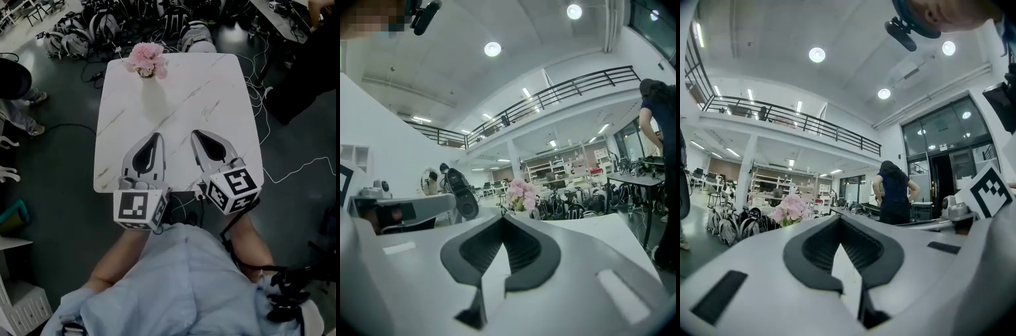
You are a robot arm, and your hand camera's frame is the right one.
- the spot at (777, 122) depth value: 2.60 meters
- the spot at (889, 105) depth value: 4.60 meters
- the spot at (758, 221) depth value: 1.28 meters
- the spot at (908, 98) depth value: 3.69 meters
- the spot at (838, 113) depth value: 4.06 meters
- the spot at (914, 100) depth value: 3.50 meters
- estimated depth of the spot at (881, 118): 5.00 meters
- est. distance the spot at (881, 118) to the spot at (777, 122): 4.91 meters
